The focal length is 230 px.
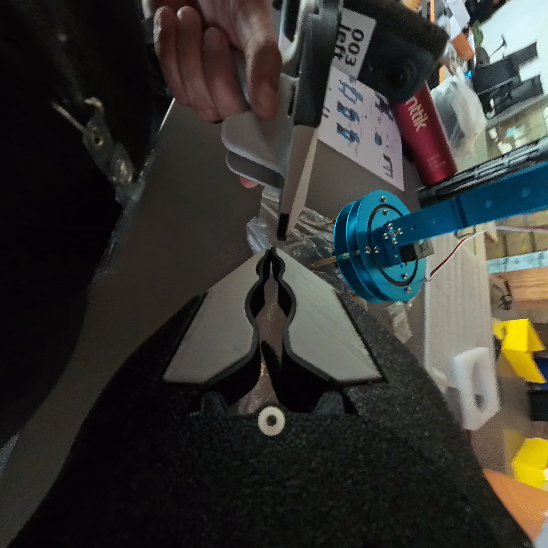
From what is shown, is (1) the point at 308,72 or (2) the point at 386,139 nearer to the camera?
(1) the point at 308,72

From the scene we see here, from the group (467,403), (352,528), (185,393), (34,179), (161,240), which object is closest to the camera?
(352,528)

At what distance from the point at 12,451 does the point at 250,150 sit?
22.4 cm

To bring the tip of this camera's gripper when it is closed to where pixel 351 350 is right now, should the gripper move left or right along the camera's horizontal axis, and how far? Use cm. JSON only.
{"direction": "right", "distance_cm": 2.5}

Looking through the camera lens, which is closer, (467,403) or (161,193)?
(161,193)

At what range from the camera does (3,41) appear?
0.081m

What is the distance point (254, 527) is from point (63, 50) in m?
0.175

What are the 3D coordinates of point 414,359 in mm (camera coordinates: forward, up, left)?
(69, -26, -42)

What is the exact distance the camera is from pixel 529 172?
140 millimetres

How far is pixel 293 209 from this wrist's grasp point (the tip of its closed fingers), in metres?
0.030

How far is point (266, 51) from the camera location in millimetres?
126

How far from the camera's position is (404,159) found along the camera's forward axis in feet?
1.469

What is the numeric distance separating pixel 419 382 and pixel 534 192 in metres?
0.162

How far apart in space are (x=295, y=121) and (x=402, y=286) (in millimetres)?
189

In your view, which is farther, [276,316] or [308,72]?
[276,316]

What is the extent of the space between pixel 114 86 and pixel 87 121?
0.028 metres

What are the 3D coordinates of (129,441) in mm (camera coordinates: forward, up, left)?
(51, -37, 32)

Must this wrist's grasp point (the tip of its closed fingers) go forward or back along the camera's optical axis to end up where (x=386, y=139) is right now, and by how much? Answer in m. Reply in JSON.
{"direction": "forward", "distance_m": 0.269}

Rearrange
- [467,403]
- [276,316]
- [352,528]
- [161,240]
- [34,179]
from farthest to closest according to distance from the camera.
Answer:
[467,403] > [276,316] > [161,240] > [34,179] > [352,528]

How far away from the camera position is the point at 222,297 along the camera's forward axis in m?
0.094

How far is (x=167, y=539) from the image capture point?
3.7 centimetres

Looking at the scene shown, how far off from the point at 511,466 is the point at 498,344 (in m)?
0.554

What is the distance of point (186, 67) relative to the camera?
144 mm

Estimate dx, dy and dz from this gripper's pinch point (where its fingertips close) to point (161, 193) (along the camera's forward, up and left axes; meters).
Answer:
(0.047, 0.055, 0.096)

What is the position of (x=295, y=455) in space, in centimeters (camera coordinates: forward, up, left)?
(4.6, -3.6, -0.4)

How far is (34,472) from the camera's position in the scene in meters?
0.135

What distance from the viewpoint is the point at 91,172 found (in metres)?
0.140
